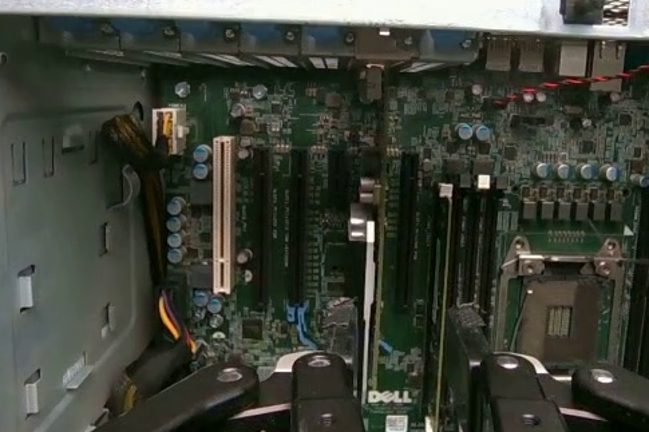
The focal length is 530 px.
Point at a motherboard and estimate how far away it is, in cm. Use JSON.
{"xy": [283, 224], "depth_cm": 30.0}
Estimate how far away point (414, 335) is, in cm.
31.3
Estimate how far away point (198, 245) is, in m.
0.298
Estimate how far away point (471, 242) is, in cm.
30.5
